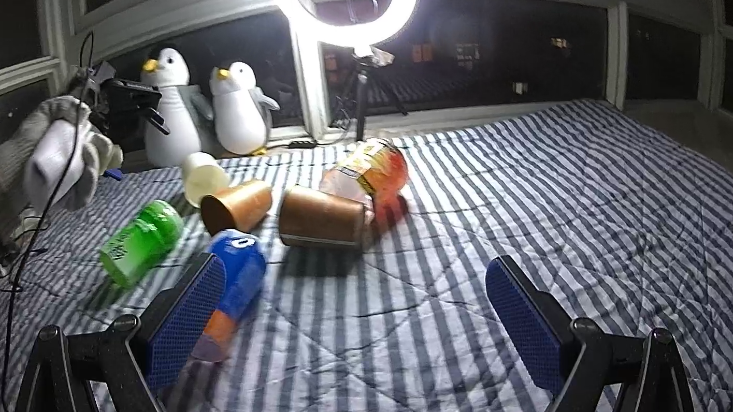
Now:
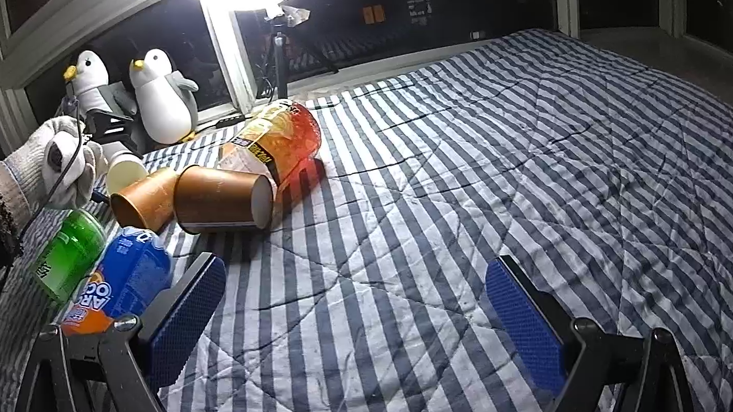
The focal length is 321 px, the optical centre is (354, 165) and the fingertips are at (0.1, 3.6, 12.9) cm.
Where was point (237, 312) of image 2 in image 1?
[337, 317]
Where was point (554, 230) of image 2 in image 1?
[592, 275]
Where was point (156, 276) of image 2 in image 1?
[257, 278]
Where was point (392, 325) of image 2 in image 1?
[473, 335]
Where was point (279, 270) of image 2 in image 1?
[375, 286]
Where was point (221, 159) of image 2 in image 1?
[320, 183]
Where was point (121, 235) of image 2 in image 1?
[227, 236]
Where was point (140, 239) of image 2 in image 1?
[244, 242]
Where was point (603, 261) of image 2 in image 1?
[627, 302]
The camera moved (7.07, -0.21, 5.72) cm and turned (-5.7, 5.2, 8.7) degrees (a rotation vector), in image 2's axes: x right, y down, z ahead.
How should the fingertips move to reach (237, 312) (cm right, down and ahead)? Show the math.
Match in image 1: (337, 317)
Lens distortion: too large to triangulate
Depth by eye ≈ 22.0 cm
Right of the camera ≈ -9.1 cm
Down from the camera ≈ 11.5 cm
From the fingertips = (right, down, depth) - fingertips = (-9.1, 11.5, 22.0) - (0.1, 3.6, 12.9) = (-9.2, 7.9, 9.1) cm
Between the fingers? no
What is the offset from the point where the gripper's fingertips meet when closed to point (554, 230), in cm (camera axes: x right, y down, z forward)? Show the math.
Match in image 1: (592, 275)
Lens distortion: too large to triangulate
Depth by eye ≈ 22.0 cm
Right of the camera ≈ 16.2 cm
Down from the camera ≈ 5.2 cm
From the fingertips = (right, down, depth) - fingertips = (16.2, 5.2, 22.0) - (0.1, 3.6, 12.9) = (16.1, 1.6, 9.1) cm
Between the fingers? no
